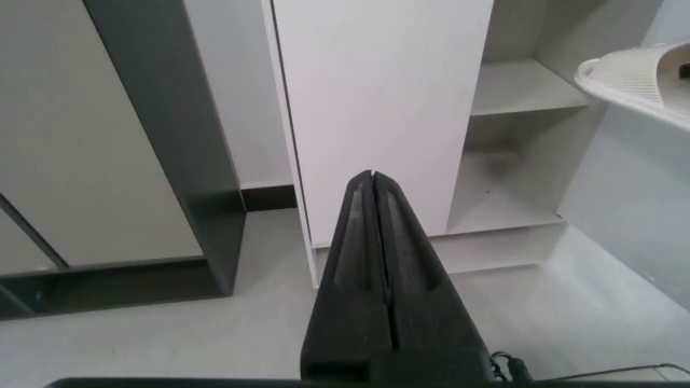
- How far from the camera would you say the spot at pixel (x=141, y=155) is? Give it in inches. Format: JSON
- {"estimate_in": 15.4}
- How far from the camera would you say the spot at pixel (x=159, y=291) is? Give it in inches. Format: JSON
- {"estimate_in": 21.8}
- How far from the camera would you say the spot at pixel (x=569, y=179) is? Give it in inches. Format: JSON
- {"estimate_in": 19.1}
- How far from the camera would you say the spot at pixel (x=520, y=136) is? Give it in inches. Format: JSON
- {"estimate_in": 24.4}
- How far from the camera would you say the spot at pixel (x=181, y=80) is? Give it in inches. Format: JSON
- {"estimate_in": 18.2}
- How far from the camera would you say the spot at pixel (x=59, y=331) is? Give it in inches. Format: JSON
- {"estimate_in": 21.3}
